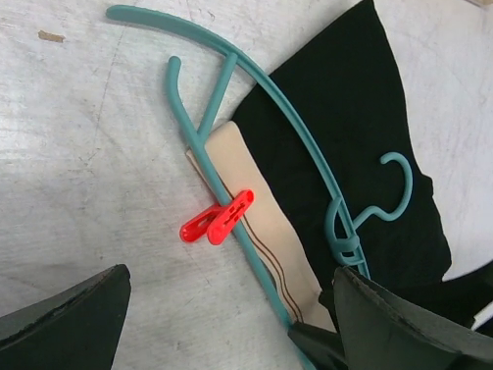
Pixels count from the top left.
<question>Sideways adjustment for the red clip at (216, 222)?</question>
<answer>1.3 cm to the left to line up with the red clip at (216, 222).</answer>
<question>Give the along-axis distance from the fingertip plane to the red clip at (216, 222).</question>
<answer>It's 6.1 cm.</answer>
